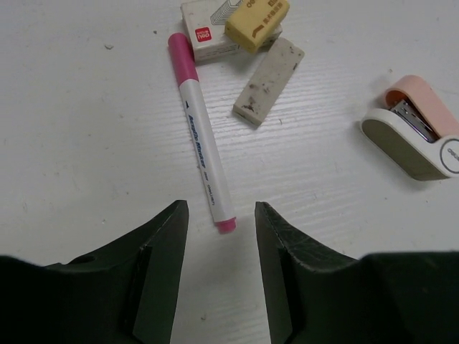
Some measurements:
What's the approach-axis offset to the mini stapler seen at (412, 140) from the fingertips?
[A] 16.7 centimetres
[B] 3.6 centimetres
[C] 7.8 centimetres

[B]

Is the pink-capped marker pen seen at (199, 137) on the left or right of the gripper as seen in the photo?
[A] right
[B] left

[B]

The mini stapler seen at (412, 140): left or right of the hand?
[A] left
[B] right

[B]

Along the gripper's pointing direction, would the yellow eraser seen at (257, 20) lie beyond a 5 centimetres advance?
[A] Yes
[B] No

[A]

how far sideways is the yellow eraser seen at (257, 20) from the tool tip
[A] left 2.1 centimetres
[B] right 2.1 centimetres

[B]

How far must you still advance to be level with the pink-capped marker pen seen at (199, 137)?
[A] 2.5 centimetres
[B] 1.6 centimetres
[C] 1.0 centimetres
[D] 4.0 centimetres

[D]

